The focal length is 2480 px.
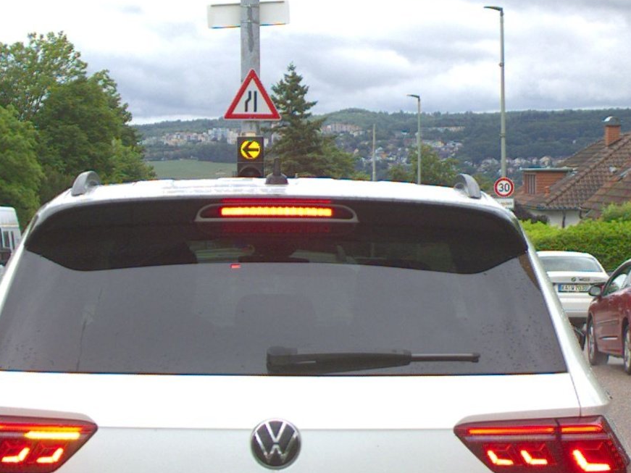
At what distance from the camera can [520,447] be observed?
550cm

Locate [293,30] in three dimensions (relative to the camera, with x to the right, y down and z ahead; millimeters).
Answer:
(-308, -2914, 35458)

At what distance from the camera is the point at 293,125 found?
35.5m

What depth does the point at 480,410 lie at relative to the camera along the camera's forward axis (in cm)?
545

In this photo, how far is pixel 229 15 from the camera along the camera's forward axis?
3561 cm

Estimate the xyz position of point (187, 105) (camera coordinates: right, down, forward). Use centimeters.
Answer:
(-182, -186, 3550)

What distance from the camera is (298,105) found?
1399 inches

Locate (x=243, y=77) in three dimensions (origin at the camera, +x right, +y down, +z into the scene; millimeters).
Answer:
(-1018, -2240, 35316)

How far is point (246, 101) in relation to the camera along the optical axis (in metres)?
35.1

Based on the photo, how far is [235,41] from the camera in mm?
35381

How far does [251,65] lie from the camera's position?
35.4m

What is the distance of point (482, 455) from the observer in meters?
5.42
